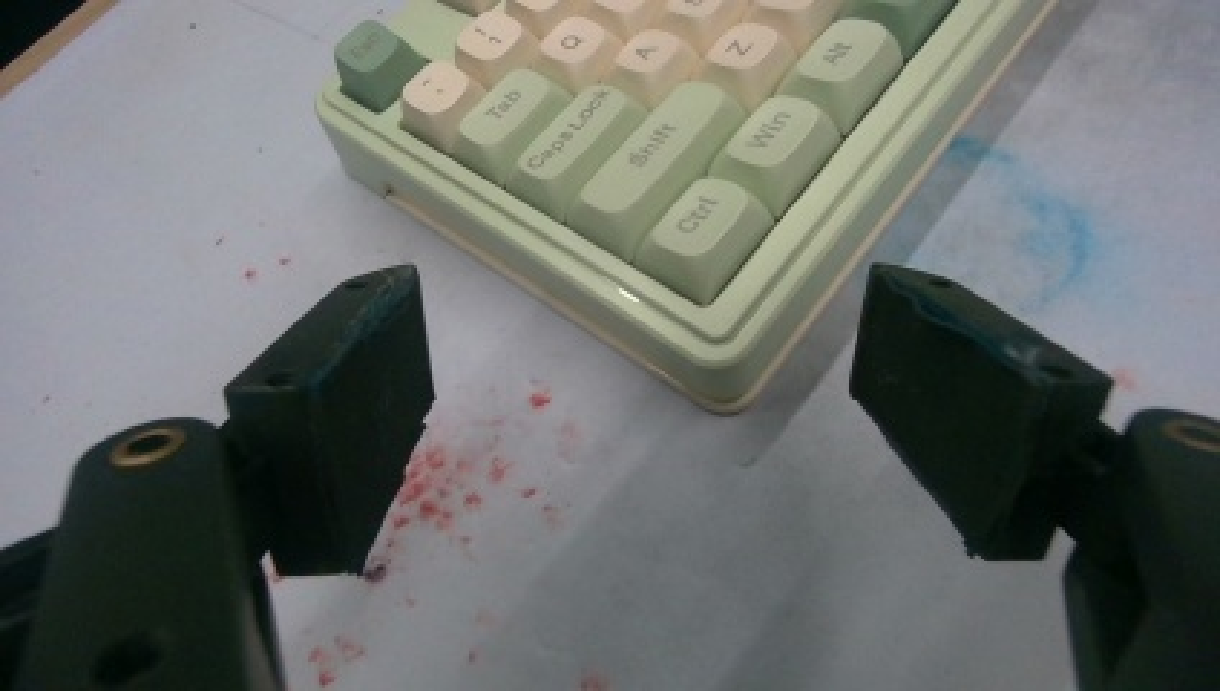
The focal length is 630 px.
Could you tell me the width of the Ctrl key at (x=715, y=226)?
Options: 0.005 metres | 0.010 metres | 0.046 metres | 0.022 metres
0.022 metres
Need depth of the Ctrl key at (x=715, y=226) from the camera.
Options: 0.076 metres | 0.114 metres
0.114 metres
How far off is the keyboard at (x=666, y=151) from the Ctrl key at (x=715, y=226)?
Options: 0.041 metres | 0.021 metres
0.021 metres
